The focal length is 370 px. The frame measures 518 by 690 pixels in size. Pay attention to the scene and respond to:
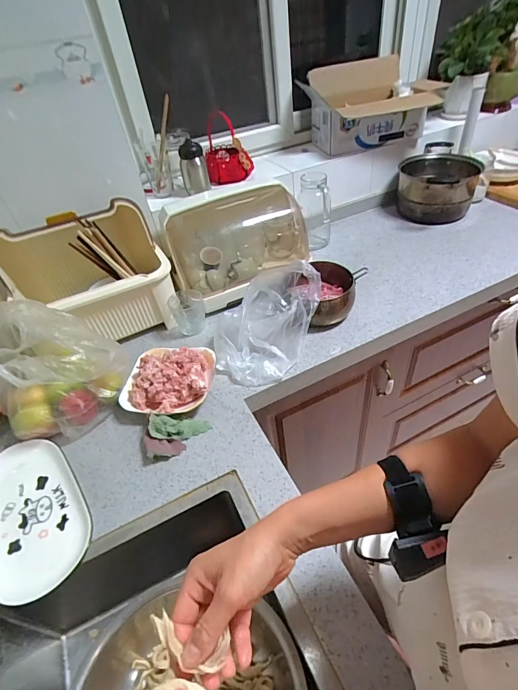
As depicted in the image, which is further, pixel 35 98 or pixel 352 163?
pixel 352 163

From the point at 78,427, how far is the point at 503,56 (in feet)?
5.768

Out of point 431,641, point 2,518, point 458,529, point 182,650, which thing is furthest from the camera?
point 2,518

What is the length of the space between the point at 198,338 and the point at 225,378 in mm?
152

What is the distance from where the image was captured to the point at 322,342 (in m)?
0.810

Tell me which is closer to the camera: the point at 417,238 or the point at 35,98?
the point at 35,98

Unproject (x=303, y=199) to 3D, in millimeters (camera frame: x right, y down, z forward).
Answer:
(126, -407, 1039)

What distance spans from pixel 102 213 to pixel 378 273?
68.1 cm

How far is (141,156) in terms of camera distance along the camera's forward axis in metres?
0.984

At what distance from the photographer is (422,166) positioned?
123.8 cm

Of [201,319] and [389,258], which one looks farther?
[389,258]

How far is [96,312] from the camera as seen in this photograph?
31.37 inches

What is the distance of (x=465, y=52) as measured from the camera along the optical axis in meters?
1.279

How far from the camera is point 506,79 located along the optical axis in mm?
1316

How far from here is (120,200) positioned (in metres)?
0.816

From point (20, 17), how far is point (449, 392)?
1563 millimetres

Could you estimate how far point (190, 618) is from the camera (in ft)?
1.060

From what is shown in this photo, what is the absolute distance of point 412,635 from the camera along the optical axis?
14.53 inches

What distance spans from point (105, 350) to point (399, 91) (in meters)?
1.265

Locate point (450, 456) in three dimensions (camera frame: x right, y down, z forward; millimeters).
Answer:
(180, 105, 335)

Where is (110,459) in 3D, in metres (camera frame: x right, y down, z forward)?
(-0.265, 0.206, 0.657)

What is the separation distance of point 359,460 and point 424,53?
1.574m

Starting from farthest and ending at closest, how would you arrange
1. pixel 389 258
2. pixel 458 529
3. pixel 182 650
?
pixel 389 258, pixel 182 650, pixel 458 529
